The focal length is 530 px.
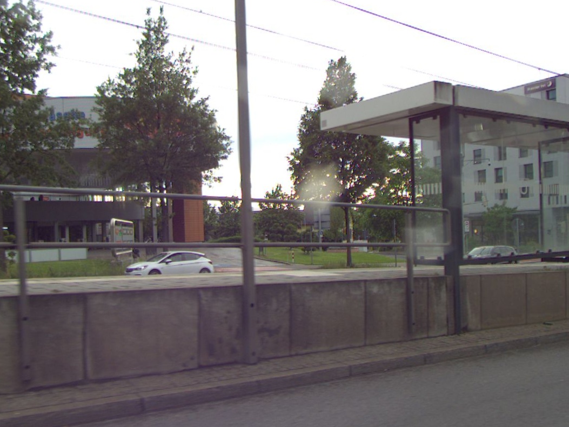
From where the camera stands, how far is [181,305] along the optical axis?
5284 mm

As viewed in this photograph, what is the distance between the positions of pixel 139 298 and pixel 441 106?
208 inches

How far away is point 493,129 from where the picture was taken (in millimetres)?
10935

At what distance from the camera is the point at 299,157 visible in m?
35.8

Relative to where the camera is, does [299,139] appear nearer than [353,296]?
No

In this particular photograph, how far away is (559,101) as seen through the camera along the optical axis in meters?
9.84

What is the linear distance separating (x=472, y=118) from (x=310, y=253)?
36302 mm

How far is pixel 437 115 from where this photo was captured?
8.13 meters

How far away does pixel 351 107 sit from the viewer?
29.1ft

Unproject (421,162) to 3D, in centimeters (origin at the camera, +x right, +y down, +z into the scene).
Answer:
(1742, -622, 7233)

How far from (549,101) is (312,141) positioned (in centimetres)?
2640

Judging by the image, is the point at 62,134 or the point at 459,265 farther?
the point at 62,134

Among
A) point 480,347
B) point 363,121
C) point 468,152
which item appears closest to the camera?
point 480,347

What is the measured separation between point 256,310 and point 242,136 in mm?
1824

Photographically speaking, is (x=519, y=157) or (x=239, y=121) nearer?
(x=239, y=121)

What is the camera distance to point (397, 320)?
7.30 metres

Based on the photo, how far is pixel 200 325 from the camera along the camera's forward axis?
17.7 ft

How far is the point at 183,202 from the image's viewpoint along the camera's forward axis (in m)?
73.1

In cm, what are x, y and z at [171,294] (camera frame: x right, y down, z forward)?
(-114, 78, 520)

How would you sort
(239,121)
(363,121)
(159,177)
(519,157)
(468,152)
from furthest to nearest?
(468,152), (519,157), (159,177), (363,121), (239,121)

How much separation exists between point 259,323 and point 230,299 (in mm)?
467

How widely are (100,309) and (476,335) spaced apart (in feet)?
16.9

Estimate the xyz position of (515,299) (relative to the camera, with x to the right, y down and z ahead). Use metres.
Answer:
(3.61, 1.32, 8.98)
